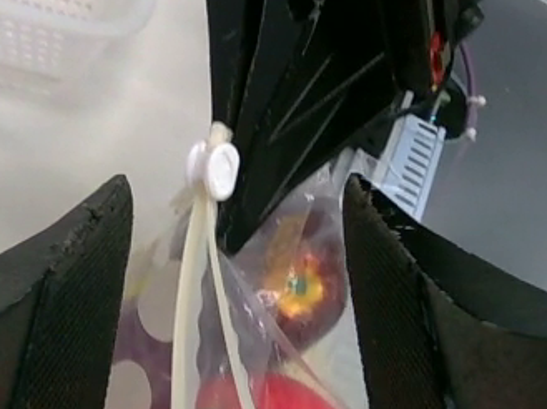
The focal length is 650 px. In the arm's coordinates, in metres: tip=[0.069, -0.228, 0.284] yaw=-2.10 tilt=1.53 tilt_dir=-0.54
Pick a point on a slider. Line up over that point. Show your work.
Slider: pixel (211, 167)
Spot straight below the gripper: (185, 273)
Offset right in the image ~ 0.002 m
Offset up in the image ~ 0.024 m
Image right, in the arm's axes = (cos(yaw), sin(yaw)) = (cos(-2.10), sin(-2.10)) = (-0.505, -0.863)
Image up, in the arm's axes = (-sin(yaw), cos(yaw)) = (0.863, -0.505)
Move = offset right * image right + offset up * image up = 0.002 * (-0.505, -0.863) + 0.024 * (0.863, -0.505) = (0.020, -0.014) m
Target = tip + move = (0.069, -0.228) + (0.020, -0.014) = (0.089, -0.242) m
Distance to move = sqrt(0.020**2 + (-0.014)**2) = 0.024 m
Lined up before the move (within 0.02 m)? 0.024 >= 0.02, so no
